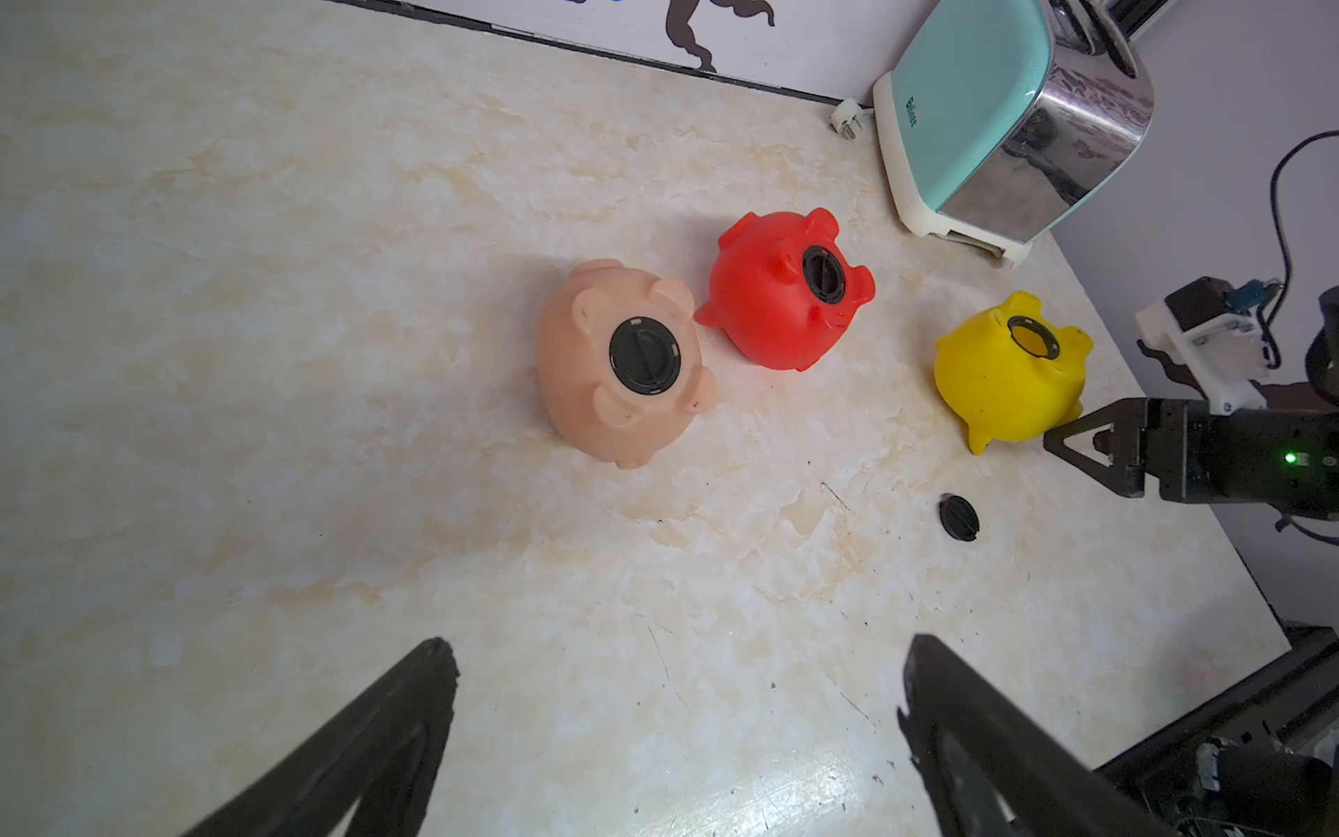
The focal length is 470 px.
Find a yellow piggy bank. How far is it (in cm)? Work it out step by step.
Pixel: (1006, 364)
Edges: (985, 311), (1049, 428)
Size in pixels = √((1049 - 985)² + (428 - 311)²) = 133 px
Physical size ≈ 11.1 cm
Distance = focal length · physical size / size in pixels = 470 · 11.1 / 133 = 39.2 cm
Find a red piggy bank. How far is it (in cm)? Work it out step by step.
Pixel: (788, 291)
Edges: (724, 234), (843, 333)
Size in pixels = √((843 - 724)² + (333 - 234)²) = 155 px
Physical size ≈ 11.4 cm
Distance = focal length · physical size / size in pixels = 470 · 11.4 / 155 = 34.6 cm
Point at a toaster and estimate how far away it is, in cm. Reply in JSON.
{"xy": [1015, 94], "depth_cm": 43.8}
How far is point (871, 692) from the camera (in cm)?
33.2
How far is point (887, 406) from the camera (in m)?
0.443
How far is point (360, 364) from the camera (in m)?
0.307
